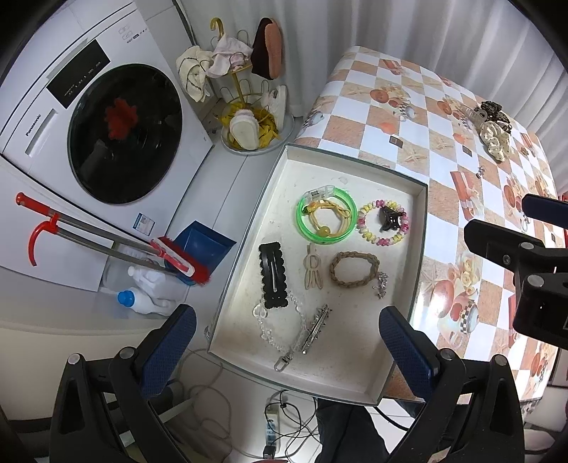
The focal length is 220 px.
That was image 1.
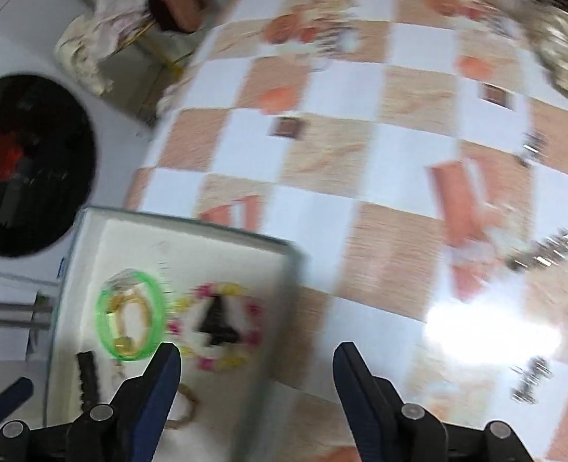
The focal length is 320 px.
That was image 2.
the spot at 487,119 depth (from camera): 20.0 centimetres
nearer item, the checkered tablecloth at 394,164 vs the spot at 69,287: the checkered tablecloth at 394,164
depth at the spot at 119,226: 27.5 centimetres
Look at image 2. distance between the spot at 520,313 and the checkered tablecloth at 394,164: 13.3 centimetres
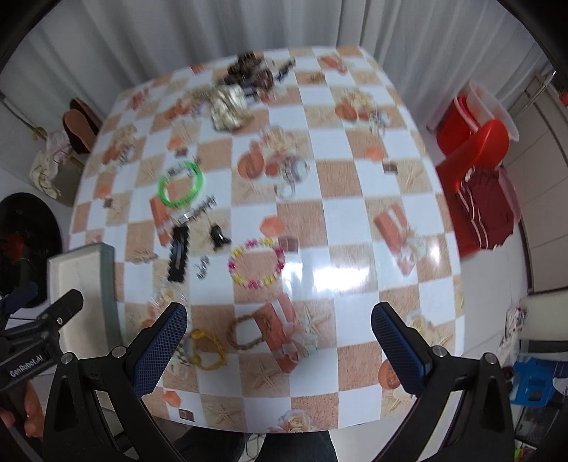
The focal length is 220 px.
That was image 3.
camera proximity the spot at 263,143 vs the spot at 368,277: the spot at 368,277
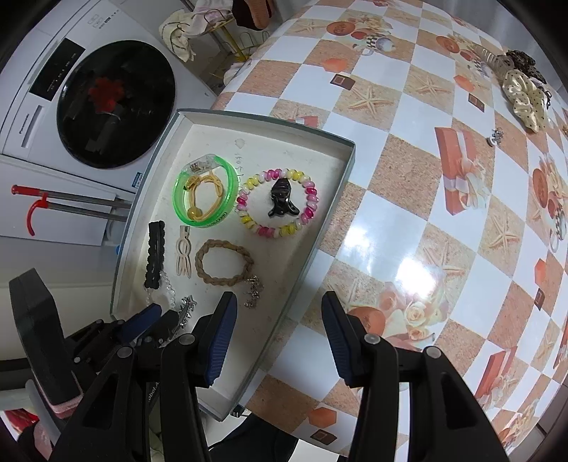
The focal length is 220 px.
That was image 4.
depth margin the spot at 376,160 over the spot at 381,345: 10.6 centimetres
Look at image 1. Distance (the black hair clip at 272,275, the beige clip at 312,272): 4.9 centimetres
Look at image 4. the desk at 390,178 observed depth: 17.2 centimetres
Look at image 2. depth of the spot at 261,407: 19.3 centimetres
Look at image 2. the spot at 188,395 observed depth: 20.5 centimetres
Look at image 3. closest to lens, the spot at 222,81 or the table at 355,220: the table at 355,220
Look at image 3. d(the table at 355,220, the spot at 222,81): 36.7 centimetres
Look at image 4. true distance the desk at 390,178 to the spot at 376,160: 2.2 centimetres
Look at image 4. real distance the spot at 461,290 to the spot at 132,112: 96.3 centimetres
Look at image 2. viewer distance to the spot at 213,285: 22.1 centimetres
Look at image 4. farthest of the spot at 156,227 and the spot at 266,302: the spot at 156,227
